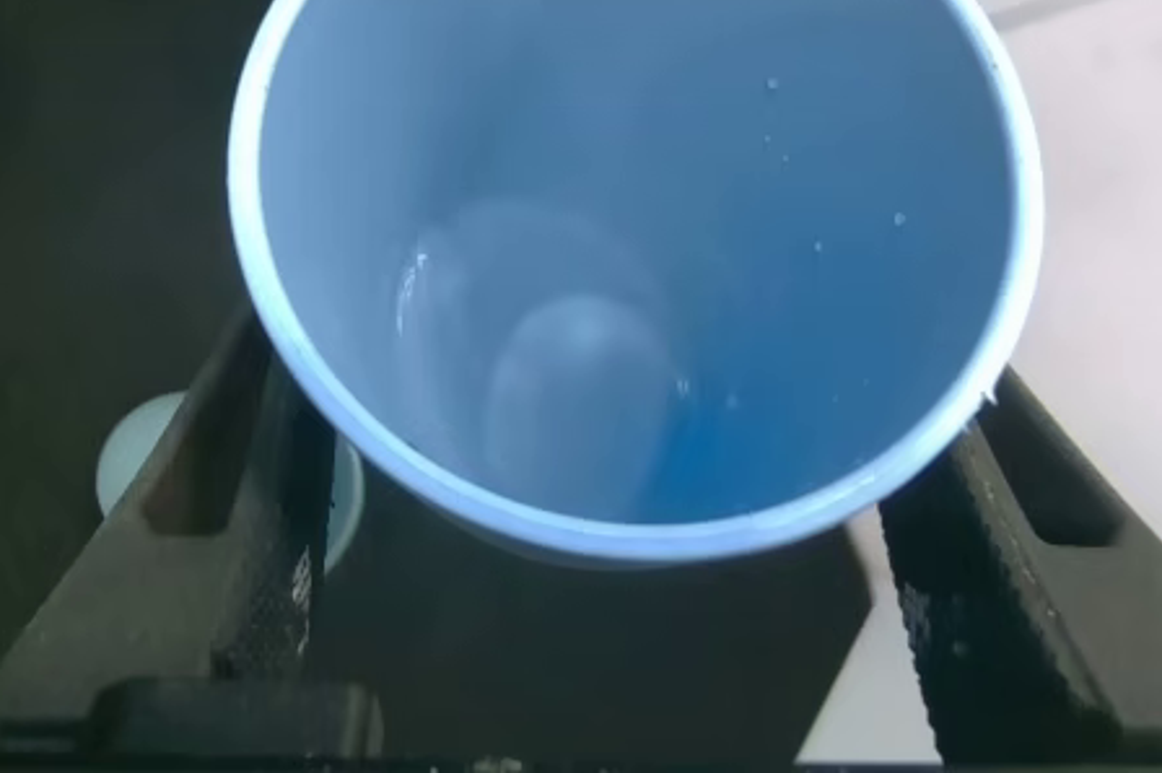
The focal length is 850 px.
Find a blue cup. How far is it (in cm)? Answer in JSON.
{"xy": [545, 73], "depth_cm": 11.9}
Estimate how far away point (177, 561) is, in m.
0.072
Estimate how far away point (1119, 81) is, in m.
0.403
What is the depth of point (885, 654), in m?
0.630
